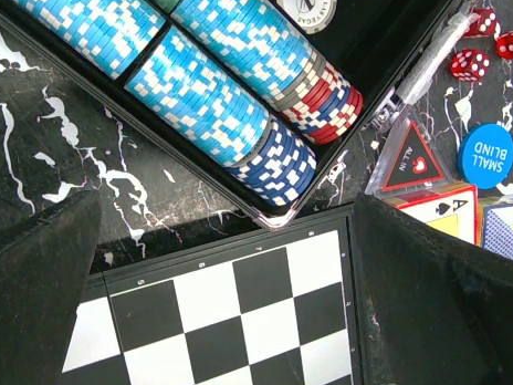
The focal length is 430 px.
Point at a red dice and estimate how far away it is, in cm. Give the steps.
Position in the image: (469, 64)
Endpoints: (462, 79), (477, 50)
Span in the image = √((477 - 462)² + (79 - 50)²) = 33 px
Actual span ≈ 2.2 cm
Distance = focal length × actual span / span in the image = 430 × 2.2 / 33 = 28.7 cm
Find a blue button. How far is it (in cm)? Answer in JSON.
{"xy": [487, 153], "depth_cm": 32.3}
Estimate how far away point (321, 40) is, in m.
0.268
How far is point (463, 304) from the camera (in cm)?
7.9
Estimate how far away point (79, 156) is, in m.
0.242
